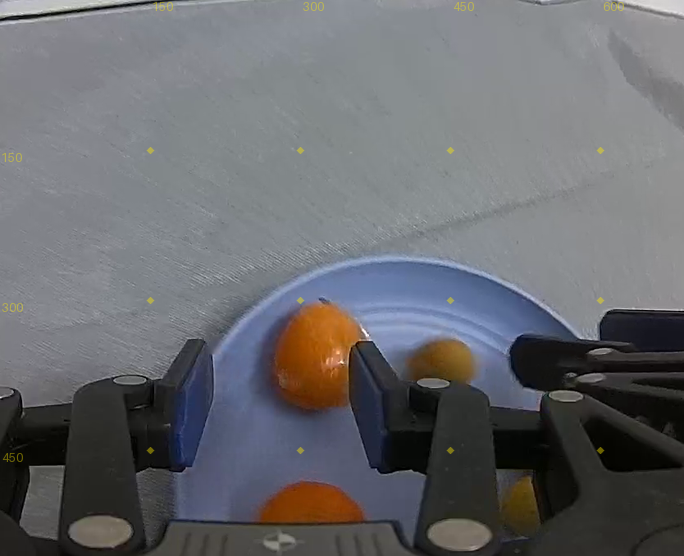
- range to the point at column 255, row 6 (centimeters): 38
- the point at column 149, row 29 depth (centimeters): 34
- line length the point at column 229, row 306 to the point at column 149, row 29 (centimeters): 19
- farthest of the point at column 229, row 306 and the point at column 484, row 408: point at column 229, row 306
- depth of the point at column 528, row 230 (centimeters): 34
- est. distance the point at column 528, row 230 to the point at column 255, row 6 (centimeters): 23
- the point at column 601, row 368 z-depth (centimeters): 17
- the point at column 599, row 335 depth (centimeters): 23
